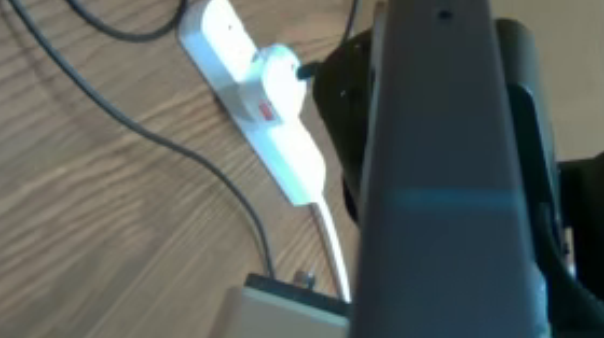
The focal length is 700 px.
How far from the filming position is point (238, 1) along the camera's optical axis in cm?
66.4

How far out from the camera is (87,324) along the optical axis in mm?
412

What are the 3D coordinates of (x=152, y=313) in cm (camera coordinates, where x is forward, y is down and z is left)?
(46.4, 9.5, 9.6)

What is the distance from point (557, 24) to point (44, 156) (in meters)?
0.638

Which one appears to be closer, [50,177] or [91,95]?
[50,177]

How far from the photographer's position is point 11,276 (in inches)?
14.80

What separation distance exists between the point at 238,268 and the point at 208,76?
0.512 feet

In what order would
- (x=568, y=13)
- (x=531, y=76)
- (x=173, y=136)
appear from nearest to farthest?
(x=531, y=76) → (x=173, y=136) → (x=568, y=13)

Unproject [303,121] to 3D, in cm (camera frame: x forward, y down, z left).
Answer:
(73.2, -4.7, -0.3)

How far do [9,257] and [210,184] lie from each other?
0.652ft

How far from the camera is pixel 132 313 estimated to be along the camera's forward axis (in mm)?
447

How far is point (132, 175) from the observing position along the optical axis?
1.571 feet

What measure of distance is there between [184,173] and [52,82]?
0.411 feet

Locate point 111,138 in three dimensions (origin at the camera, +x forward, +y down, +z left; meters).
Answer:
(0.468, -0.018, 0.120)

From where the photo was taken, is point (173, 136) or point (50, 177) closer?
point (50, 177)

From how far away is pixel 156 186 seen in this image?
0.496 m

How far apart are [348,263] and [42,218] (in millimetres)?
403

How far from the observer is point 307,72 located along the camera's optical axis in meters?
0.598

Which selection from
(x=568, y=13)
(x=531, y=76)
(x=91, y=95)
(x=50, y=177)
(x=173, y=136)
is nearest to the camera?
(x=531, y=76)

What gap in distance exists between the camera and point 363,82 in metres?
0.219

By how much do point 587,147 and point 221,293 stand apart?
0.562 meters

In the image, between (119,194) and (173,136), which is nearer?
(119,194)

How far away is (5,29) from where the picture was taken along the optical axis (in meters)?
0.414
